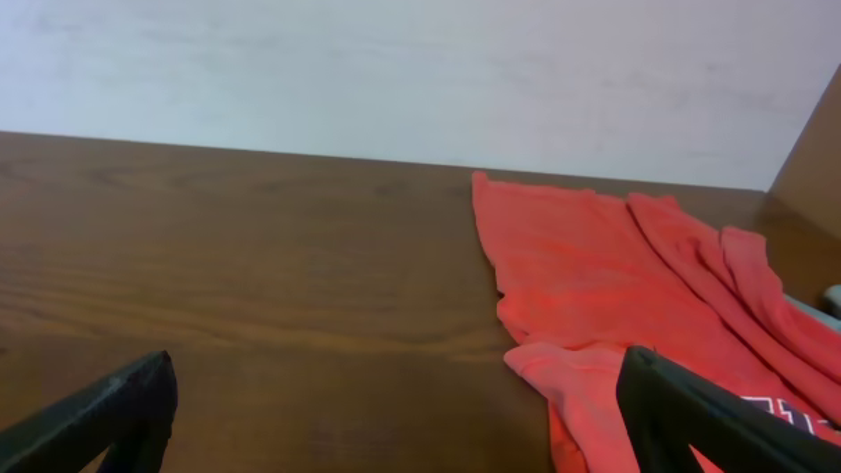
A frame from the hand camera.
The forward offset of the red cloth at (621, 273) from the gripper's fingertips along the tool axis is 11.3 in.
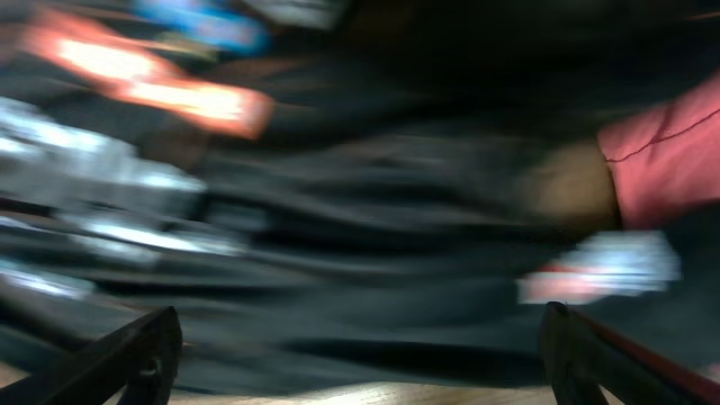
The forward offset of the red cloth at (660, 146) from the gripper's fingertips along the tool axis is 4.1 in.
